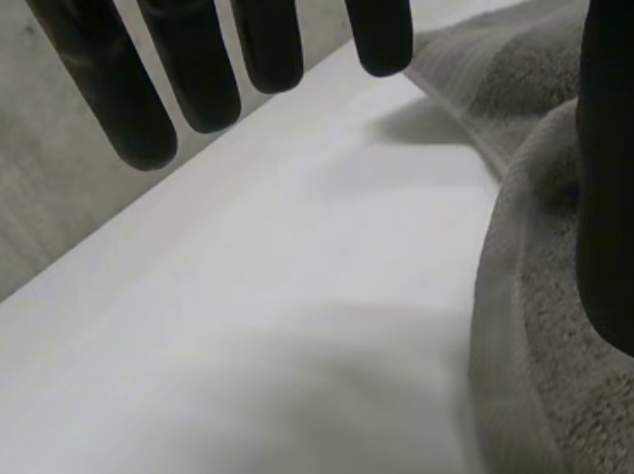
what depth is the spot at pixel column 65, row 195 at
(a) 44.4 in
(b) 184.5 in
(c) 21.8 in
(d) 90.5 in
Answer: (c)
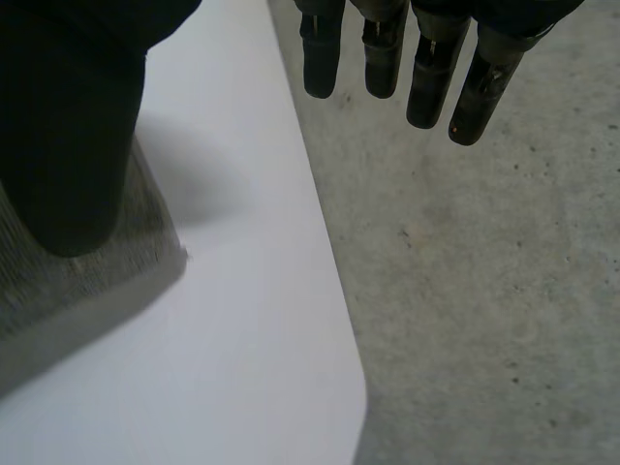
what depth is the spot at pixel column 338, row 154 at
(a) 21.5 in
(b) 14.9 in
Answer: (a)
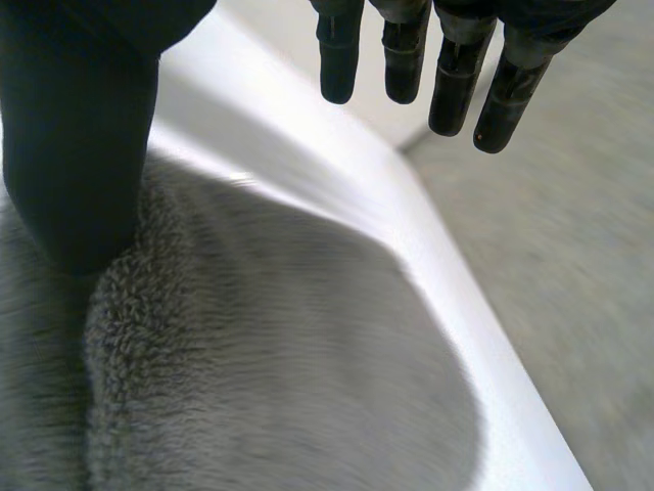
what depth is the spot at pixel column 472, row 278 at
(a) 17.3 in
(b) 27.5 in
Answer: (b)
